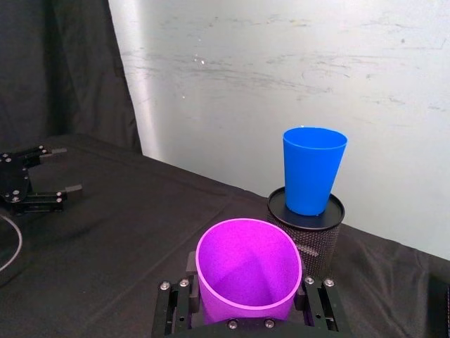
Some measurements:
For the blue cup located at (313, 149) versus the purple cup located at (247, 260), closer to the camera is the purple cup.
The object referred to as the blue cup located at (313, 149) is roughly 9.5 centimetres long.
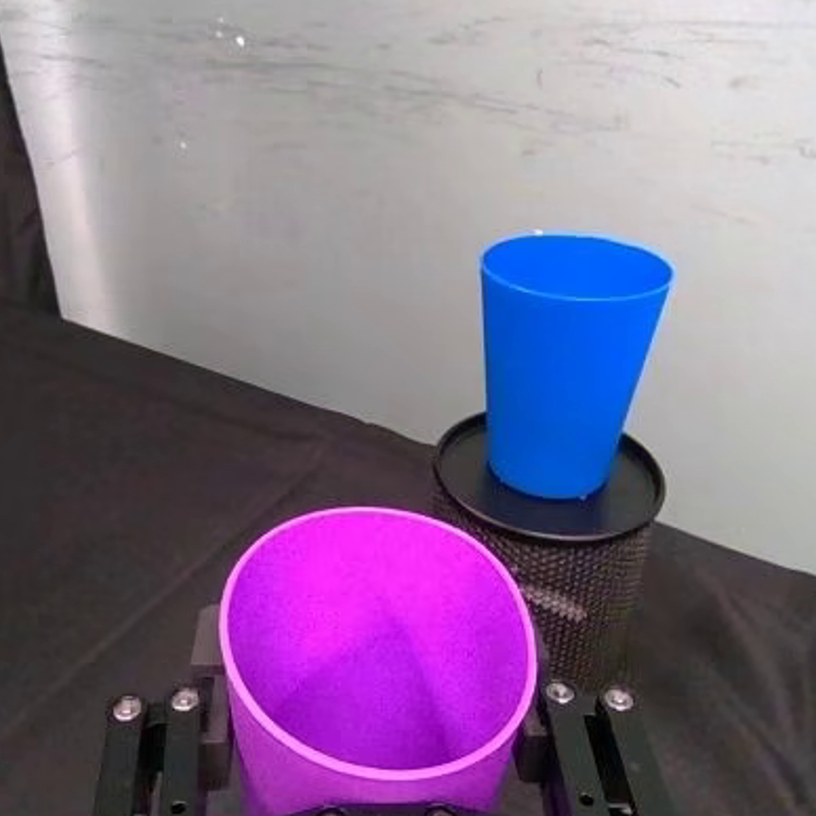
For the blue cup located at (570, 301) versus the purple cup located at (375, 631), closer to the camera is the purple cup.
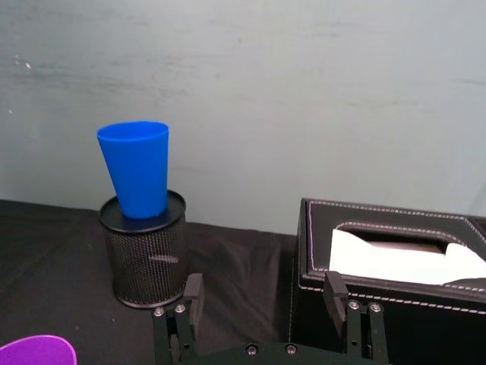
For the purple cup located at (42, 349) versus the blue cup located at (134, 146), closer to the camera is the purple cup.
